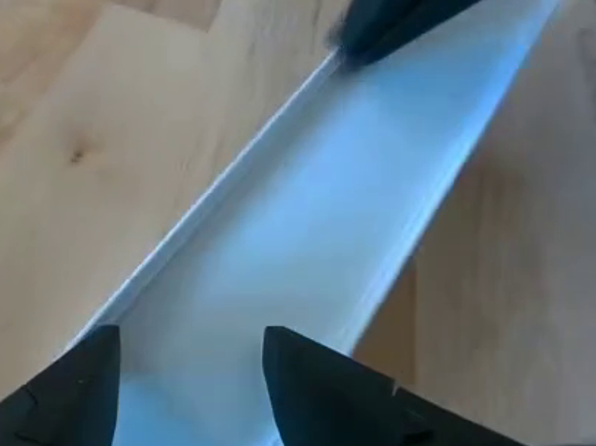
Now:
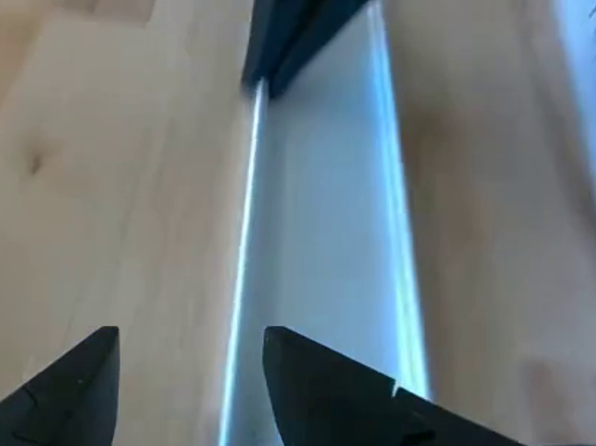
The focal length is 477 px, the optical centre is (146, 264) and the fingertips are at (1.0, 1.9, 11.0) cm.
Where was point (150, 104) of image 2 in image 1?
[201, 108]
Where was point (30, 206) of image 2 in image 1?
[65, 197]
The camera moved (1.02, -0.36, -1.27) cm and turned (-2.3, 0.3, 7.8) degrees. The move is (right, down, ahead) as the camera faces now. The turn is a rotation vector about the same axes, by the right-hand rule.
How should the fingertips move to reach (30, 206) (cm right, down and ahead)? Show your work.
Match in image 1: (65, 197)
Lens distortion: small
Corrected for the turn = (65, 197) rotated by (2.3, -0.3, -7.8) degrees = (52, 189)
Shift in x = 52 − 30 = 22 px
Pixels from centre = 52 − 146 = -94 px
Depth = (focal length × move right − pixels from centre × move ahead) ÷ shift = (477 × 1.02 − (-94) × (-1.27)) ÷ 22 = (486.54 − 119.38) ÷ 22 = 367.16 ÷ 22 = 16.7 cm
Right of the camera = (x − centre x) × depth ÷ focal length = (30 − 146) × 16.7 ÷ 477 = -4.1 cm
Down from the camera = (y − centre y) × depth ÷ focal length = (206 − 264) × 16.7 ÷ 477 = -2.0 cm
Offset = (right, down, depth) − fingertips = (-4.1, -2.0, 16.7) − (1.0, 1.9, 11.0) = (-5.1, -3.9, 5.7) cm
Between the fingers? no
